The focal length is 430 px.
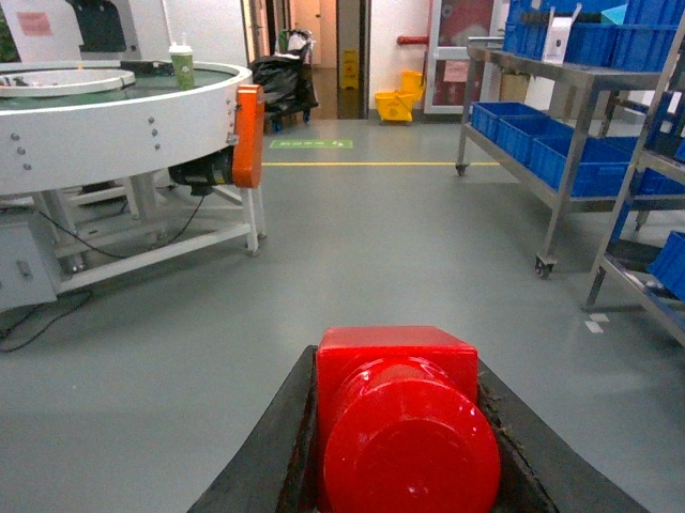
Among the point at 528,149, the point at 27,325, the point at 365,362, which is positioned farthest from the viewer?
the point at 528,149

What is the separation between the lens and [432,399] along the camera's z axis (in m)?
0.07

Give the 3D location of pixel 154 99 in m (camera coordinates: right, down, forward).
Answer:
(-0.651, -0.568, 1.450)

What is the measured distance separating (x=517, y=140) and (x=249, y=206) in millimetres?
1473

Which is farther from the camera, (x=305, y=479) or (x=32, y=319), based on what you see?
(x=32, y=319)

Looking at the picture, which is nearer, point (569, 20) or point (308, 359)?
point (308, 359)

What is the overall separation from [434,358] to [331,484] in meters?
0.03

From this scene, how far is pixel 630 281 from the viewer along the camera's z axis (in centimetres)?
153.9

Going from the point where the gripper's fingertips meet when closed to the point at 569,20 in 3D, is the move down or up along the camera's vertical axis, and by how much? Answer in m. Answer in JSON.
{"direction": "up", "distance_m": 1.192}

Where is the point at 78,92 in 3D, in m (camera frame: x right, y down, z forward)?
(-1.102, -0.721, 1.760)

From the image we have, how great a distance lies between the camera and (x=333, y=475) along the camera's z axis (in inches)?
2.64

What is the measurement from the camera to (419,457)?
64 mm

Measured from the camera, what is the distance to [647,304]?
4.777 feet

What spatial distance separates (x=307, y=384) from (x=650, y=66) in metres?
2.19

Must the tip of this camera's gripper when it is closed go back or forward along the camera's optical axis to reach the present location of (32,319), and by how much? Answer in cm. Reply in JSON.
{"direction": "forward", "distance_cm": 168.4}

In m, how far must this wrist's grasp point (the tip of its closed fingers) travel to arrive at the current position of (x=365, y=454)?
0.04

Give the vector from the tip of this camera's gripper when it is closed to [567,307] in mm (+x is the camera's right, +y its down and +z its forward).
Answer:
(945, 150, 1756)

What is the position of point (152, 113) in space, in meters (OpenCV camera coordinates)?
(-0.663, -0.525, 1.460)

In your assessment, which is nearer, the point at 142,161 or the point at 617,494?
the point at 617,494

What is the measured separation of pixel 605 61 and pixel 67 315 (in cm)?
263.2

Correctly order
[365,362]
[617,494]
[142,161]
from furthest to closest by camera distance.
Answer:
[142,161], [365,362], [617,494]

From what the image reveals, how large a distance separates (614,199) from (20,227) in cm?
231.7

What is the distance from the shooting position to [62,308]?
1.84 m

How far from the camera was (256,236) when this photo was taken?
2202 millimetres

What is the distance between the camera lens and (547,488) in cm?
6.0

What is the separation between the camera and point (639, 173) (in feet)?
4.97
